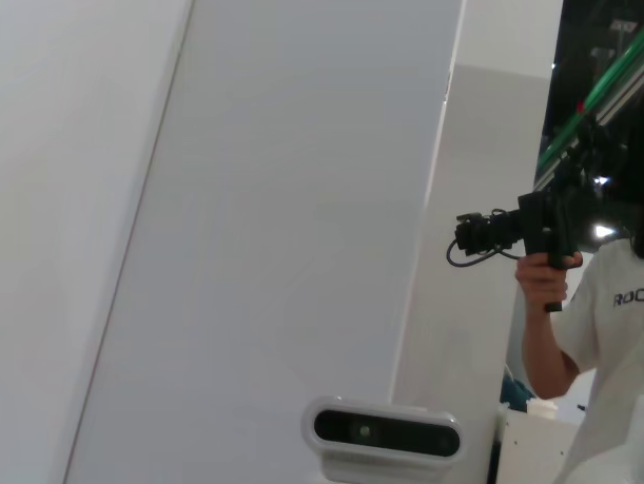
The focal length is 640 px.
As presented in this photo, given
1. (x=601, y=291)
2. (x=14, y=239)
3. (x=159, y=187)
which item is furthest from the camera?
(x=601, y=291)

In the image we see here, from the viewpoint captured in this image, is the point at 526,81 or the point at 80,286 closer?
the point at 80,286

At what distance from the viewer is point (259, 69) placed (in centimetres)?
89.6

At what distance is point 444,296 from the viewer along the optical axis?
1791 millimetres

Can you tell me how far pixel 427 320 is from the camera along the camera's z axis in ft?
5.844

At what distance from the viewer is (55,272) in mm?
700

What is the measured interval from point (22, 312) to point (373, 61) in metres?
0.542

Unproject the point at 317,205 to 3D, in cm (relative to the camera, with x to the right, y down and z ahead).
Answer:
(-0.6, -4.9, 84.5)

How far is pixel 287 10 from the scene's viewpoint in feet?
2.993

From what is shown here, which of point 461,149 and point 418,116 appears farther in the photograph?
point 461,149

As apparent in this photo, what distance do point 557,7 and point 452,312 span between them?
38.14 inches

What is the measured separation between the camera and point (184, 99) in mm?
898

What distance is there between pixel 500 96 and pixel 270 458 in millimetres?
1435

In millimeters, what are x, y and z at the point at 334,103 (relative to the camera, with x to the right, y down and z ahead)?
(17, -188, 874)

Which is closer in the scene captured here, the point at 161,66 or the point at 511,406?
the point at 161,66

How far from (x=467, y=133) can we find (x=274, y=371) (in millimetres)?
1276

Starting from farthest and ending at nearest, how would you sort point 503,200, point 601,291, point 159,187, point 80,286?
point 503,200, point 601,291, point 159,187, point 80,286

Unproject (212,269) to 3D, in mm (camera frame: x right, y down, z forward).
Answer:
(-144, 36, 838)

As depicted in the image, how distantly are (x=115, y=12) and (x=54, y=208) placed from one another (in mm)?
239

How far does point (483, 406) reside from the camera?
173.1 centimetres

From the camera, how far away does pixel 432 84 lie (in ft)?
2.853

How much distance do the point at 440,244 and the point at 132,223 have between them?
1.125 meters

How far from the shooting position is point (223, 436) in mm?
792
